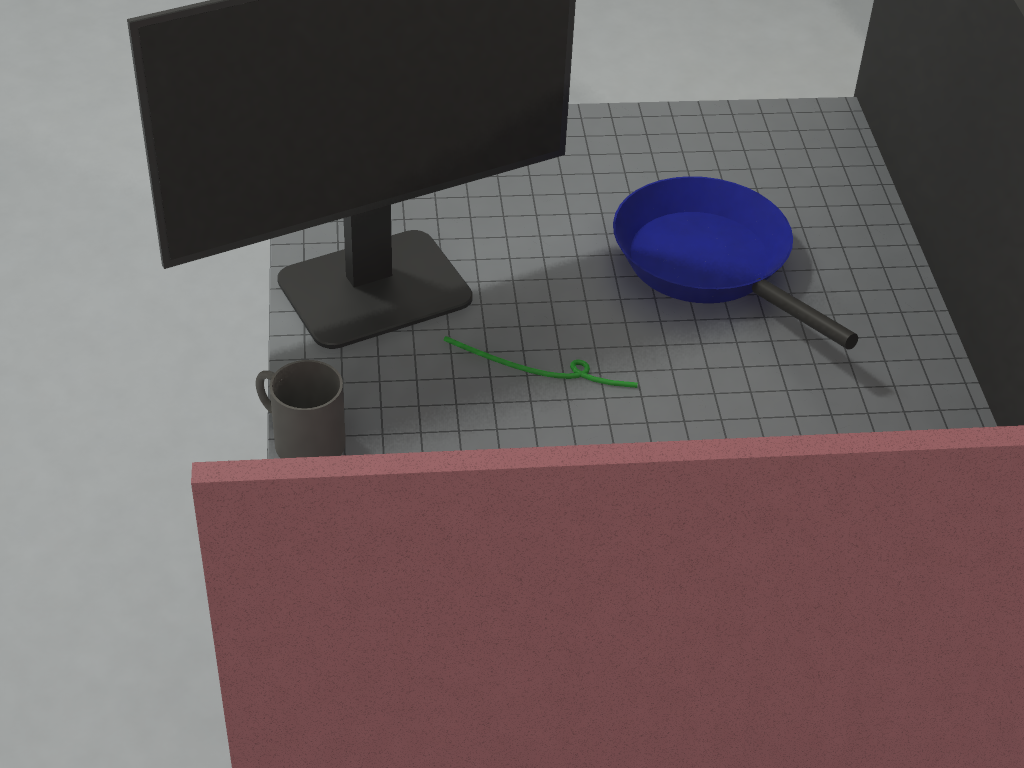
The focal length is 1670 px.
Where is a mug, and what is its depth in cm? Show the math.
Location: (305, 423)
Edge pixels: (268, 410), (343, 406)
Apparent size = √((343 − 268)² + (410 − 406)²) = 75 px
Physical size ≈ 8.6 cm
Distance from the camera = focal length × physical size / apparent size = 1670 × 8.6 / 75 = 191.5 cm
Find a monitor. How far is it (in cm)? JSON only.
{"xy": [343, 134], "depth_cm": 198.4}
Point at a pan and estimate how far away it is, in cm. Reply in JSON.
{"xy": [712, 246], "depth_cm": 226.4}
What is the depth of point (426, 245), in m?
2.234
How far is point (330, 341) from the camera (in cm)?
209.1
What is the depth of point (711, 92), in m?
3.924
